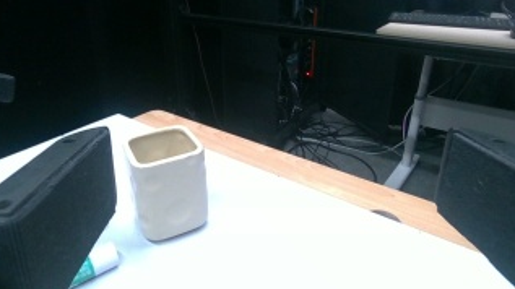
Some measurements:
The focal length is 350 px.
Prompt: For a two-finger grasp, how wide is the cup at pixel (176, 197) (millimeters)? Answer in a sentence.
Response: The estimated width of the cup at pixel (176, 197) is 79 mm.

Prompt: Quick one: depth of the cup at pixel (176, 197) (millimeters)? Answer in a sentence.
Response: The range from the camera to the cup at pixel (176, 197) is 390 mm.

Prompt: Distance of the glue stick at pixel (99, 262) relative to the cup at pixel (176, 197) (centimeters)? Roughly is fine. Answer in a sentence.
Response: The vector from the cup at pixel (176, 197) to the glue stick at pixel (99, 262) has a length of 10 cm.

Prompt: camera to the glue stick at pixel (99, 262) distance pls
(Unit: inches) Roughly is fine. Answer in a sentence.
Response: Looking through the camera, the glue stick at pixel (99, 262) is about 14 in away.

